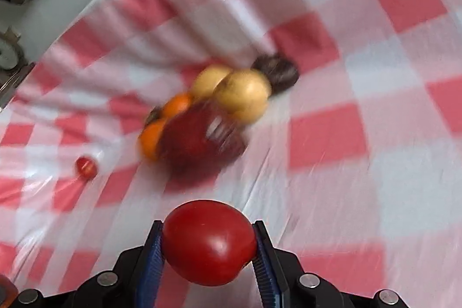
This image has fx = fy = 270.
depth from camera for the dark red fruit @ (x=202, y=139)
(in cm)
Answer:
Approx. 17.4 cm
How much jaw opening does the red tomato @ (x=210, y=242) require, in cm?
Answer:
Approx. 3.8 cm
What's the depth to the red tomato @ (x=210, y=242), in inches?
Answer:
Approx. 3.8 in
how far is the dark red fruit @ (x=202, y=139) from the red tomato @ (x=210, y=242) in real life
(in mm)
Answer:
Approx. 90 mm
